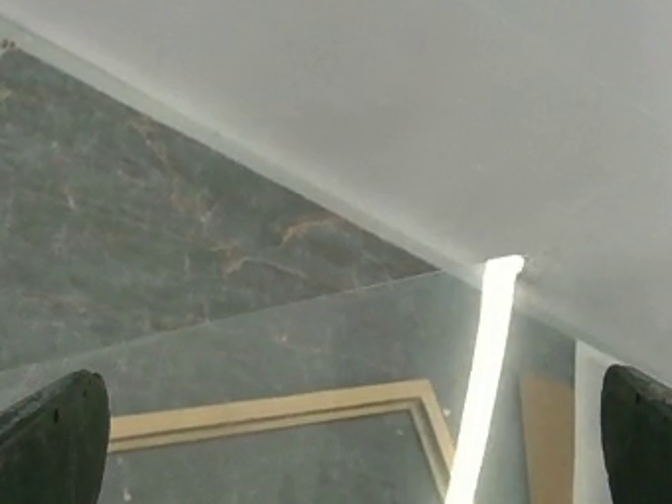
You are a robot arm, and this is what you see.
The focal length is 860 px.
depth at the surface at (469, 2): 65.5 centimetres.
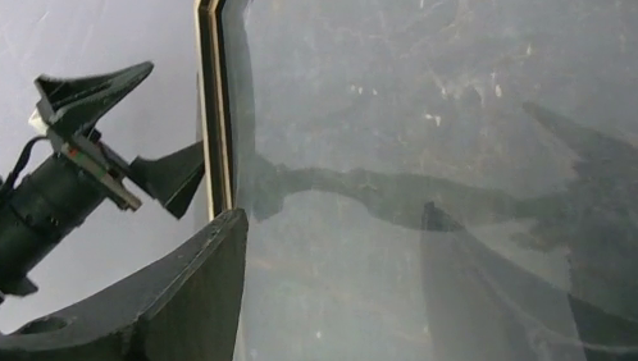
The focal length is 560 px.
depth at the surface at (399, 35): 20.8 centimetres.
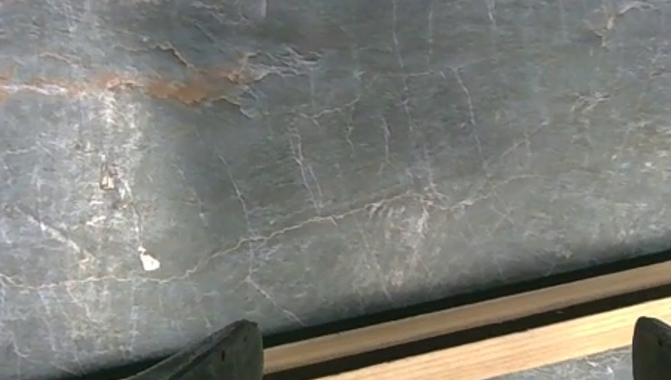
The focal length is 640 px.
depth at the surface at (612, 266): 20.5 centimetres.
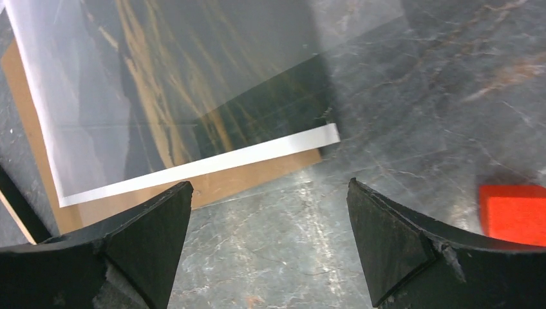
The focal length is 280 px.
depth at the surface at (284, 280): 22.2 centimetres.
